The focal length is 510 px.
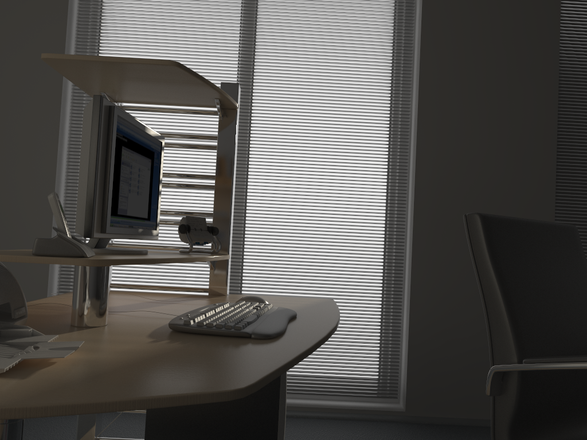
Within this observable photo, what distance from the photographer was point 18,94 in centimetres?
284

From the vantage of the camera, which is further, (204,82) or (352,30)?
(352,30)

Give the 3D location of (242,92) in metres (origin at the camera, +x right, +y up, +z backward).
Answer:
(-0.30, 0.74, -2.95)

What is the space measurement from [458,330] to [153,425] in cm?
179

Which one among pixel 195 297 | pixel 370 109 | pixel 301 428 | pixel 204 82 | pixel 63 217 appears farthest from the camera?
pixel 370 109

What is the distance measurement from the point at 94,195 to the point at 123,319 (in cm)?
33

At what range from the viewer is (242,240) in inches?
114

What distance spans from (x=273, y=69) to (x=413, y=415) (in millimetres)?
2103

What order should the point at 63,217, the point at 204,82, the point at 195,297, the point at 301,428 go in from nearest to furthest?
the point at 63,217 → the point at 204,82 → the point at 195,297 → the point at 301,428

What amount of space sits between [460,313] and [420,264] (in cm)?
35

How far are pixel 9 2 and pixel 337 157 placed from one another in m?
2.05

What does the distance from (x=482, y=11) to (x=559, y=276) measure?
2085mm

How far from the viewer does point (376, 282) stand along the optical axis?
9.53 ft

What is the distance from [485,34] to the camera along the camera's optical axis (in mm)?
2903

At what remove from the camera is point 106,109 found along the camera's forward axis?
1.36 metres

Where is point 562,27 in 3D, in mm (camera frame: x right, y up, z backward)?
(1579, 1129, -2983)

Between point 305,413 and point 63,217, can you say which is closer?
point 63,217

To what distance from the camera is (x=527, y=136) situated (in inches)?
113

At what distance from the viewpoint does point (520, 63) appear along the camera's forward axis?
2.90 metres

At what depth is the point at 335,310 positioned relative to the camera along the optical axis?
1695 millimetres

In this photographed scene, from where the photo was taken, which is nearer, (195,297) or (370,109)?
(195,297)

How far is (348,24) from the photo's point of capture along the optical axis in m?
3.08

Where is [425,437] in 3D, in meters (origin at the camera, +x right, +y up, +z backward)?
(0.66, -1.10, -2.56)
